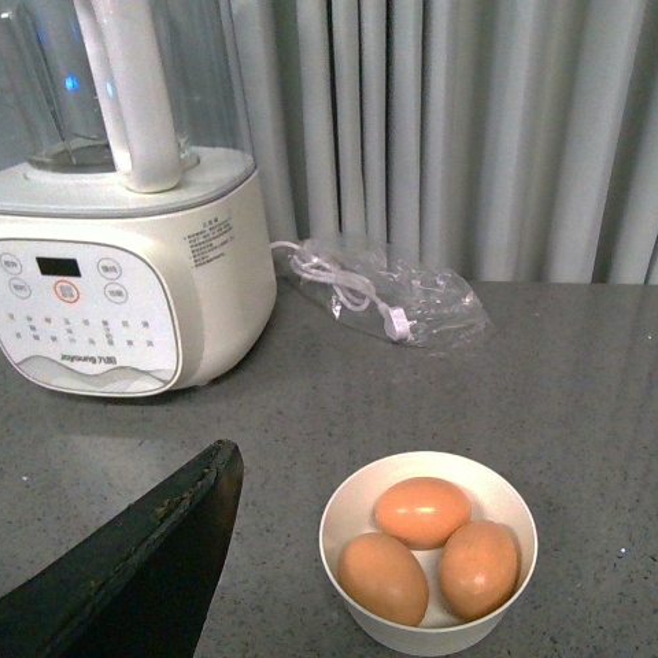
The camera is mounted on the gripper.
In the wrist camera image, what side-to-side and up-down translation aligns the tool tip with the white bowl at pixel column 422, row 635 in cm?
Left: 0.2 centimeters / down: 17.9 centimeters.

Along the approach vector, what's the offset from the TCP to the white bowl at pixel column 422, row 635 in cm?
About 7.4 centimeters.

